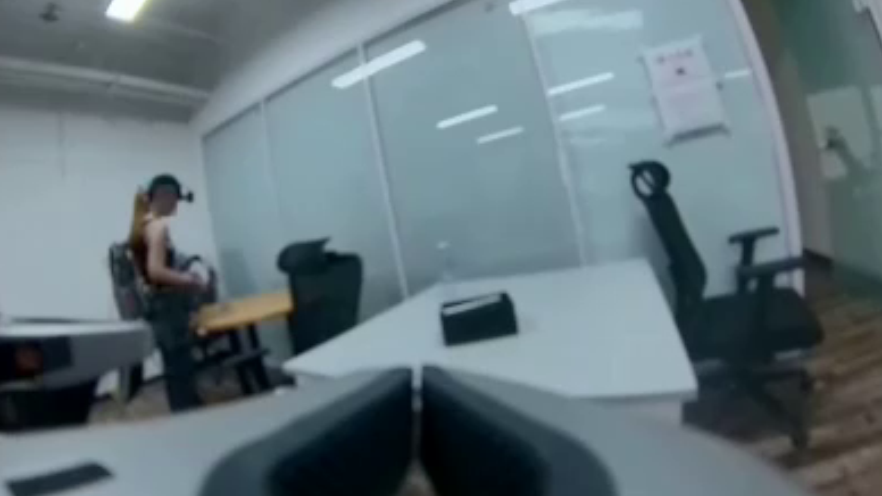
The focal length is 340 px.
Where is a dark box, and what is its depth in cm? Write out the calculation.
Position in the image: (476, 315)
Opposite edges: (442, 324), (514, 312)
Span in the image = √((514 − 442)² + (324 − 312)²) = 73 px
Physical span ≈ 18.9 cm
Distance from the camera = focal length × physical span ÷ span in the image = 340 × 18.9 ÷ 73 = 88.0 cm
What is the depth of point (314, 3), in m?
2.485
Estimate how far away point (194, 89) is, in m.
3.180
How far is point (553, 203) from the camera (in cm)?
171.0
